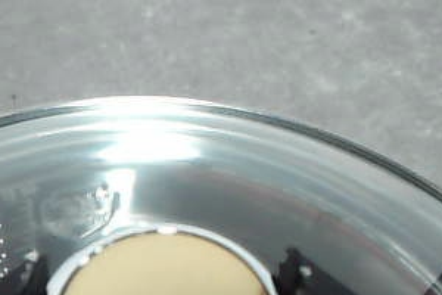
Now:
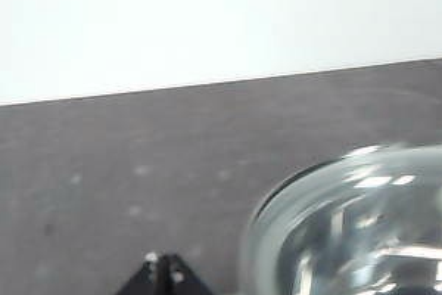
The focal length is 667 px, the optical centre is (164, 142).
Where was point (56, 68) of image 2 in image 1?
out of view
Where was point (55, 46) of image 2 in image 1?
out of view
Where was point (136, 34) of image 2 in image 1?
out of view
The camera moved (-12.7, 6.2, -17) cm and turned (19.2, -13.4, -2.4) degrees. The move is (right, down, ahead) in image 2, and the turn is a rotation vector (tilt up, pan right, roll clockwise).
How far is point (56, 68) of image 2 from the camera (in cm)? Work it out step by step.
In image 1: out of view, so can't triangulate
Depth ≈ 78.3 cm
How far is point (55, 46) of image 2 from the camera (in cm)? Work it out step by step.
In image 1: out of view, so can't triangulate
Depth ≈ 77.0 cm
